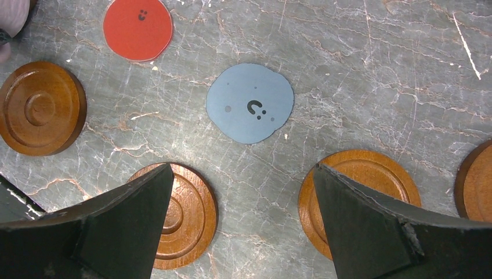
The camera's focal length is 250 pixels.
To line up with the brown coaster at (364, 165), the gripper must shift right.
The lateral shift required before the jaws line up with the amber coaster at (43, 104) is 232 millimeters to the left.
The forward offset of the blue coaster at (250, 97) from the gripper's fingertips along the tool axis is 117 millimeters.
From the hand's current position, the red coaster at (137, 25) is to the left.
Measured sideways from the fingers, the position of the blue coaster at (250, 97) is 7 millimeters to the right.
